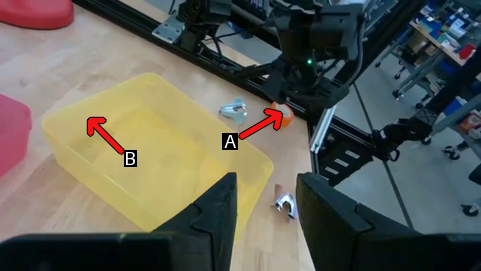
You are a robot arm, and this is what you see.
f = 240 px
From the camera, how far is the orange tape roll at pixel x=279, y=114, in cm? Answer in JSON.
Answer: {"result_cm": 58.1}
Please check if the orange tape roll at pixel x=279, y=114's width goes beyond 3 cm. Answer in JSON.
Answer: {"result": true}
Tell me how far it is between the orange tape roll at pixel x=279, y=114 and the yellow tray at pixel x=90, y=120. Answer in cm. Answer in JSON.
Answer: {"result_cm": 38.9}
